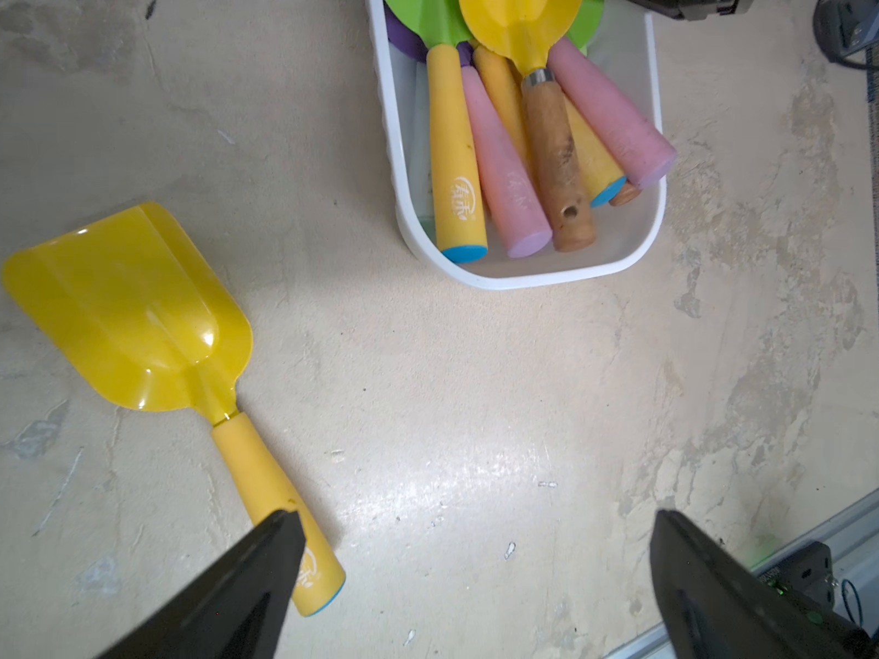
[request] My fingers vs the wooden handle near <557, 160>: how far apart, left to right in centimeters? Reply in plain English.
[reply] Approximately 4.0 cm to the right.
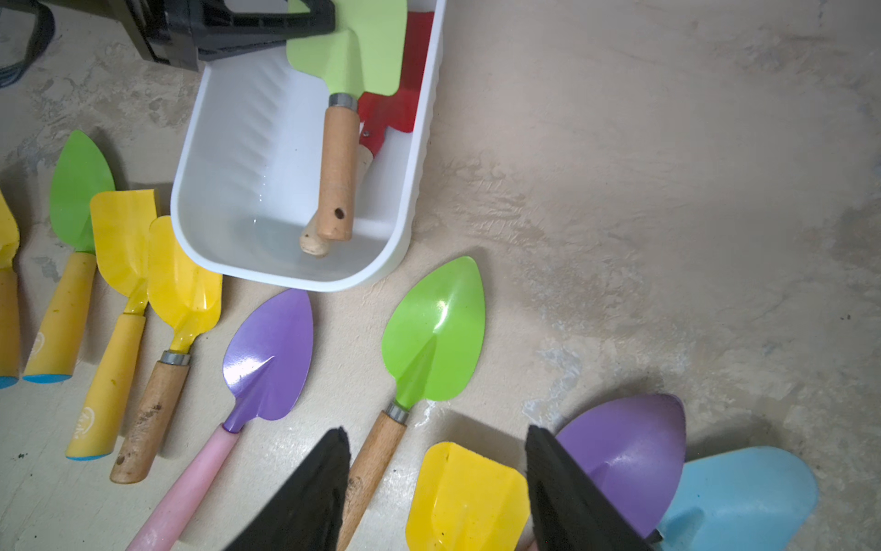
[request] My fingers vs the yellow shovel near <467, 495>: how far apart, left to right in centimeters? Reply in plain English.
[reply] Approximately 2.2 cm to the right.
